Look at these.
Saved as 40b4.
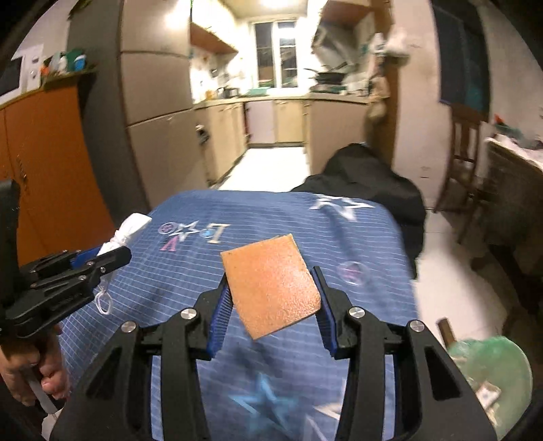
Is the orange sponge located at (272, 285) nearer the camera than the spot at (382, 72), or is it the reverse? The orange sponge located at (272, 285) sits closer.
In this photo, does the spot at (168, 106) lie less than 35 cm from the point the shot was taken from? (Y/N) N
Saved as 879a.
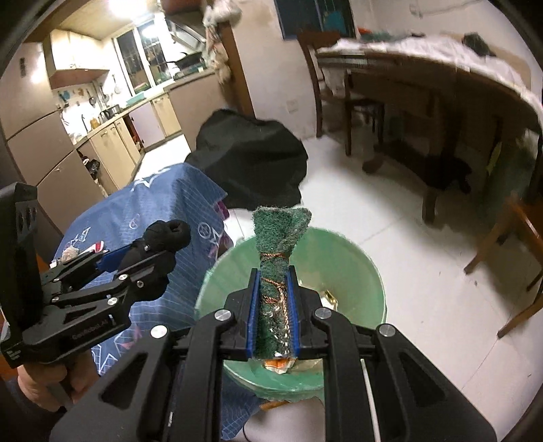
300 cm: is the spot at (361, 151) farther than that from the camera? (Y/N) N
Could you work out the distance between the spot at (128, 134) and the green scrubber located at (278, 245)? roughly 296.6 cm
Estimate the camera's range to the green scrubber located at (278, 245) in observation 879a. 11.9 cm or so.
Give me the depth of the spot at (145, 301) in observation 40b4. It's roughly 26.1 cm from the lens.
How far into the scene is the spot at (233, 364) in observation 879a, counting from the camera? Around 20.1 cm.
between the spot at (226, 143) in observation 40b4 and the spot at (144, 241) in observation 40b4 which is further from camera The spot at (226, 143) in observation 40b4, it's more distant.
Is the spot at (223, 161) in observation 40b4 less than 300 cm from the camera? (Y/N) Y
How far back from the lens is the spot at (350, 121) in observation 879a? About 120.6 cm.
